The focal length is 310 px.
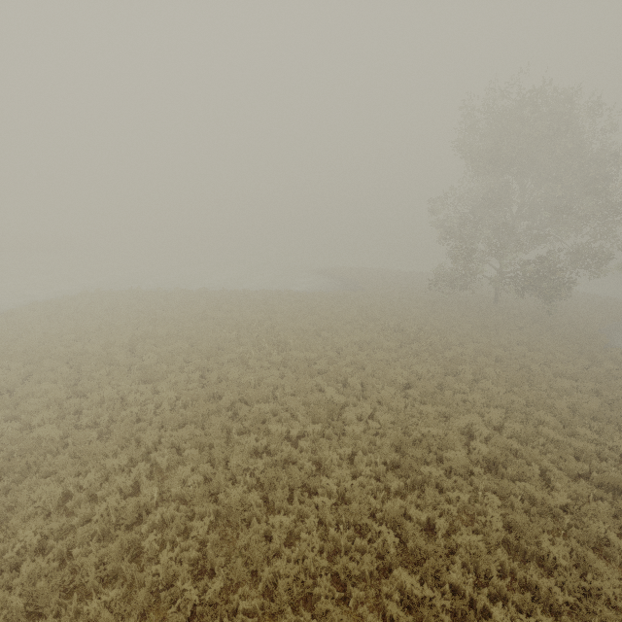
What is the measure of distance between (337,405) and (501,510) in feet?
17.7

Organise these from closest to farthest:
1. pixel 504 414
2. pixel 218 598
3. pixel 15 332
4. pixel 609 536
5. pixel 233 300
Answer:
1. pixel 218 598
2. pixel 609 536
3. pixel 504 414
4. pixel 15 332
5. pixel 233 300

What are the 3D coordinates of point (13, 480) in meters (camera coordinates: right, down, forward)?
(-7.58, 4.31, 7.91)

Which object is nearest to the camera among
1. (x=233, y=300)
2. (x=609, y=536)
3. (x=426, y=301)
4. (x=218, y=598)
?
(x=218, y=598)

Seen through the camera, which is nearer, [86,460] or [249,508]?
[249,508]

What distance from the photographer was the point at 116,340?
16.2 meters

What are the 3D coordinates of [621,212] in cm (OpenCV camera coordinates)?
(2081, -661, 2084)

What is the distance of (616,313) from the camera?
31.0m

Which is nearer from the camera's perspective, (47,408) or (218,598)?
(218,598)

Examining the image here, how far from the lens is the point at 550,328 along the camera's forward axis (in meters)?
23.5

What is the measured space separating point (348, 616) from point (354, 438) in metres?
4.85

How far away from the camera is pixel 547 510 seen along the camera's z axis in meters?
8.05

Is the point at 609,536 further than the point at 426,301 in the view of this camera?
No

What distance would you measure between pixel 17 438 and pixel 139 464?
4043mm

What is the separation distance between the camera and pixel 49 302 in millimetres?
21156

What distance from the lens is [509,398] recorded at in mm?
13227

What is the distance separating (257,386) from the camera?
12.8 metres

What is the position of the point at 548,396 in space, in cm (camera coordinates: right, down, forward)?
(1074, 384, 1405)

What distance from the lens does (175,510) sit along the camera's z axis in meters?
7.25

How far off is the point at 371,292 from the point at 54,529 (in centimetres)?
2890

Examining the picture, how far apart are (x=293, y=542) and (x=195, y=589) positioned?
2261mm
